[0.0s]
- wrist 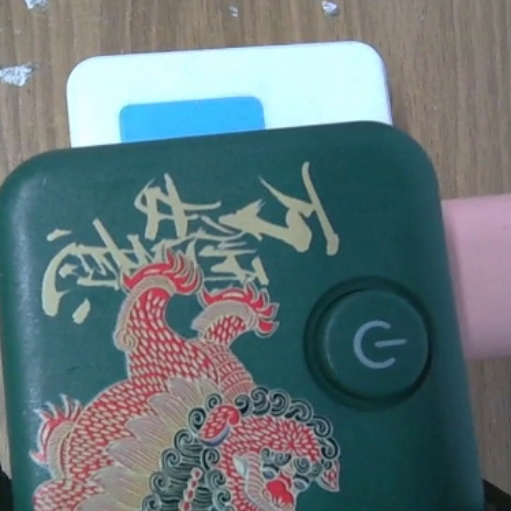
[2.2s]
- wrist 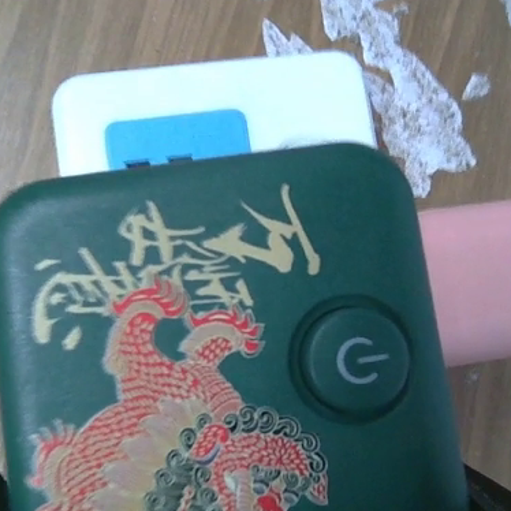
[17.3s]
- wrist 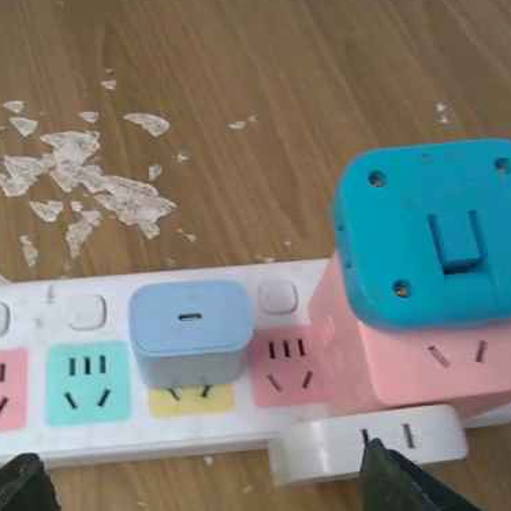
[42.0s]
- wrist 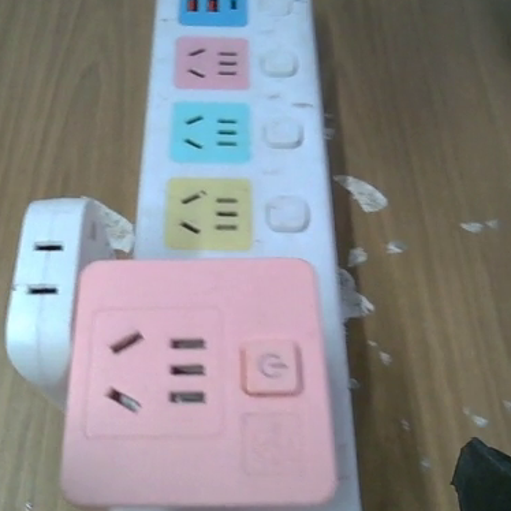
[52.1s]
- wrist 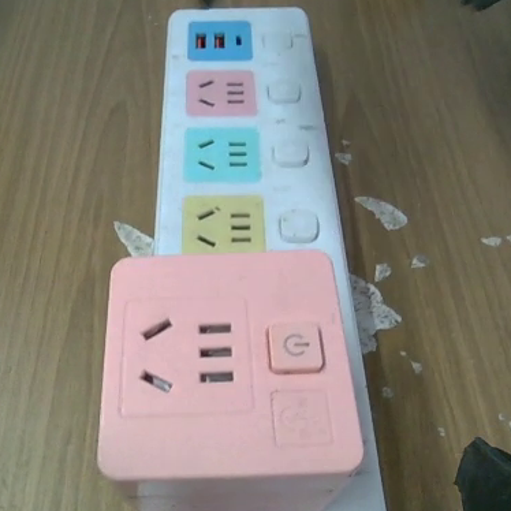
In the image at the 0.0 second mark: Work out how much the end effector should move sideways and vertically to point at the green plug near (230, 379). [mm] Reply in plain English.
For the TCP to aim directly at the green plug near (230, 379), the required in-plane correction is 2 millimetres right and 38 millimetres up.

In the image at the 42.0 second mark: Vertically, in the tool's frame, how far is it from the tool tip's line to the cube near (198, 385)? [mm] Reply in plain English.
Aligning the fingers with the cube near (198, 385), as seen in the wrist camera, takes a vertical move of 1 millimetre up.

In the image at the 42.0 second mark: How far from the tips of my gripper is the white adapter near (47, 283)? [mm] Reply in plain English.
From the fingertips, the distance to the white adapter near (47, 283) comes to 67 millimetres.

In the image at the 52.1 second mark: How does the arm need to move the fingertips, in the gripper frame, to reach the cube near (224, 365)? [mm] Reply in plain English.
The gripper-frame move from the fingertips to the cube near (224, 365) is 4 millimetres right, 1 millimetre up and 36 millimetres forward.

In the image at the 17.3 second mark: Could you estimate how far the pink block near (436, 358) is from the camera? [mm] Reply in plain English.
The distance from the camera to the pink block near (436, 358) comes out to 165 millimetres.

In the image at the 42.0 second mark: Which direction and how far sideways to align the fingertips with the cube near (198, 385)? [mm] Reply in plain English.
The side offset from the fingertips to the cube near (198, 385) works out to 2 millimetres left.

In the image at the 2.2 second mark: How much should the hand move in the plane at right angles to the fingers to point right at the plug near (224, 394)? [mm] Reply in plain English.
The in-plane displacement between the gripper axis and the plug near (224, 394) amounts to 2 millimetres right and 34 millimetres up.

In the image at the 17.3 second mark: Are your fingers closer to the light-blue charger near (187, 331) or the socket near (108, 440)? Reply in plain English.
From the fingertips, the nearer of the light-blue charger near (187, 331) and the socket near (108, 440) is the light-blue charger.

